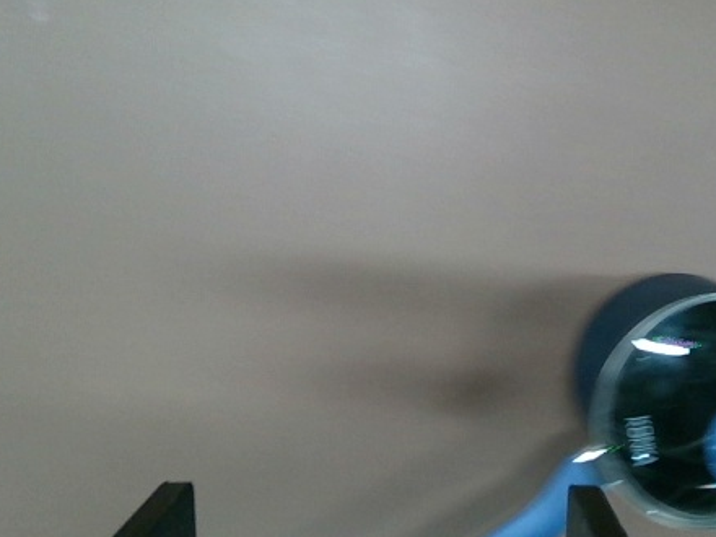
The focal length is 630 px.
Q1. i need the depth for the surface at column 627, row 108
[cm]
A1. Roughly 45.4 cm from the viewpoint.

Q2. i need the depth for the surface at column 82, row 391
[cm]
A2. Roughly 51.6 cm from the viewpoint.

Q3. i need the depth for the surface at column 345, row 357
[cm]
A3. Roughly 50.0 cm from the viewpoint.

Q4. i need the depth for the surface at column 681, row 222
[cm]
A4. Roughly 46.6 cm from the viewpoint.

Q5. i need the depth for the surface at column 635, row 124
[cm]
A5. Roughly 45.5 cm from the viewpoint.

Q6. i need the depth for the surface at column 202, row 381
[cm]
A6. Roughly 51.0 cm from the viewpoint.

